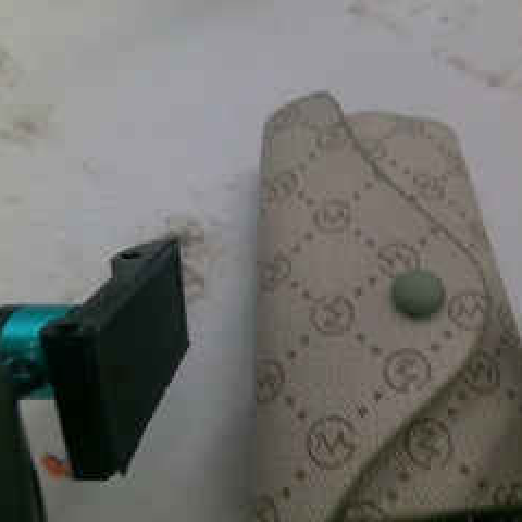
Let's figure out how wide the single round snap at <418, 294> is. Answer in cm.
1.0 centimetres.
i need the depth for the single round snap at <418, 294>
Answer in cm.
9.3 centimetres.
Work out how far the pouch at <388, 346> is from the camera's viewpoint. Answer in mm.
90 millimetres.
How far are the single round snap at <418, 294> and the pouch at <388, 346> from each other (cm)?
1.2 centimetres.
